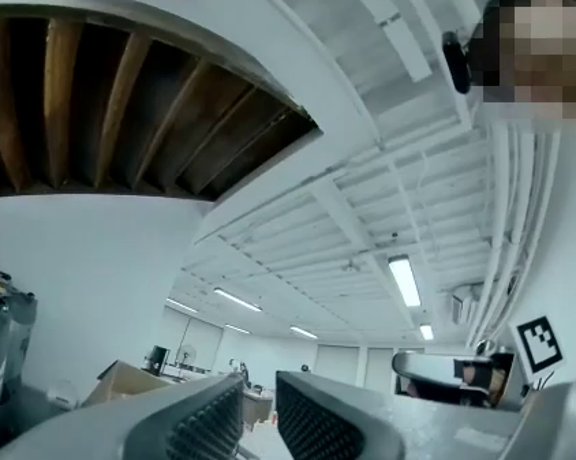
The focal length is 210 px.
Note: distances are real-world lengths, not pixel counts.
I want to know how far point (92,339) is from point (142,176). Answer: 132.7 centimeters
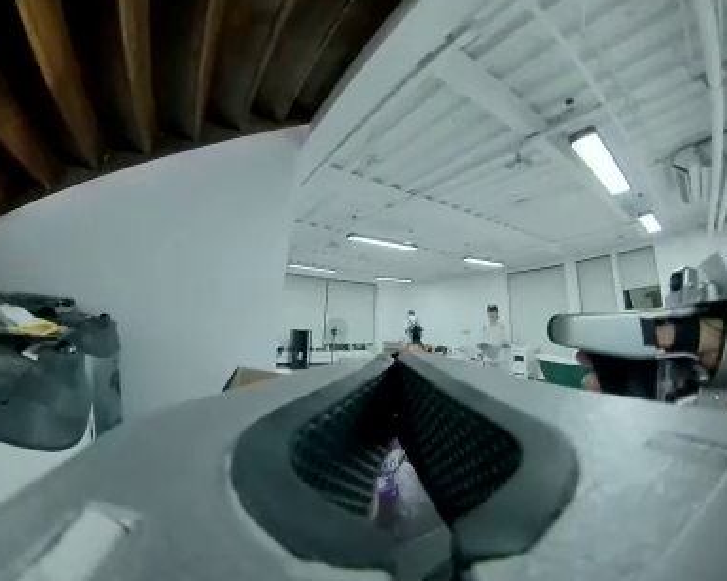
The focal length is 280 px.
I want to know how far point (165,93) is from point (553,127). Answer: 233.4 centimeters
